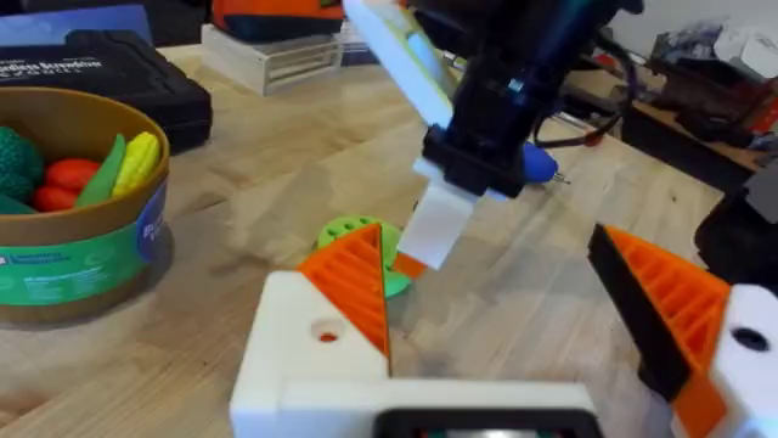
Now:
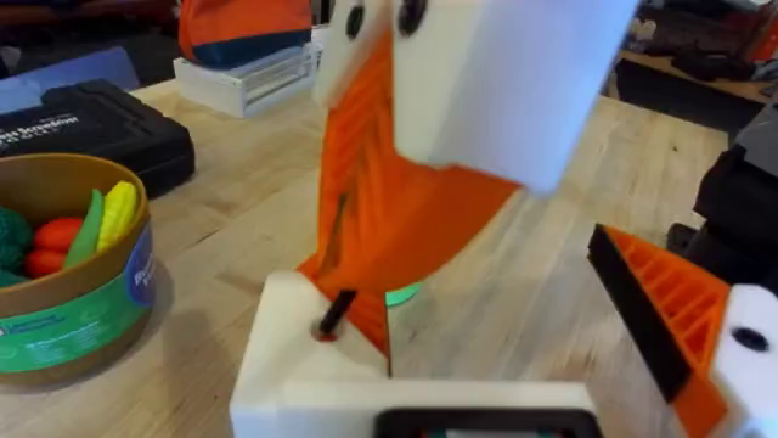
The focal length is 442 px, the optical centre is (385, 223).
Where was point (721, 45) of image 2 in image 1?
[724, 110]
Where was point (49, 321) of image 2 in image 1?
[53, 258]
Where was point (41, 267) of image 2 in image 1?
[51, 202]
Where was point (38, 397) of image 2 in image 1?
[23, 334]
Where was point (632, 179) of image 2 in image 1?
[631, 220]
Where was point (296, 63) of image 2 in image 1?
[322, 51]
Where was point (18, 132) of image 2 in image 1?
[40, 66]
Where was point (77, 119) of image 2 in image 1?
[100, 65]
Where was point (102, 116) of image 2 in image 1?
[127, 66]
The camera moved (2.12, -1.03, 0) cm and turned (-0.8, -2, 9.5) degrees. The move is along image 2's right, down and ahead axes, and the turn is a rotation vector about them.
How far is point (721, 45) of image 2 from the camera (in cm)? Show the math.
Match in image 1: (724, 110)
Lens distortion: small
Without the rotation = (724, 110) rotated by (0.8, 2, -9.5) degrees = (726, 43)
Disparity in x = 726 − 721 = 5 px, too small to triangulate
Depth by eye ≈ 167.8 cm
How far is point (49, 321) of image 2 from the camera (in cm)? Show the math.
Match in image 1: (53, 258)
Lens distortion: small
Without the rotation = (53, 258) rotated by (0.8, 2, -9.5) degrees = (86, 303)
Disparity in x = 86 − 49 = 37 px
Pixels from centre = 86 − 385 = -299 px
Depth = (focal length × move right − pixels from centre × move ahead) ÷ disparity = (442 × 2.12 − (-299) × 0) ÷ 37 = (937.04 − 0) ÷ 37 = 937.04 ÷ 37 = 25.3 cm
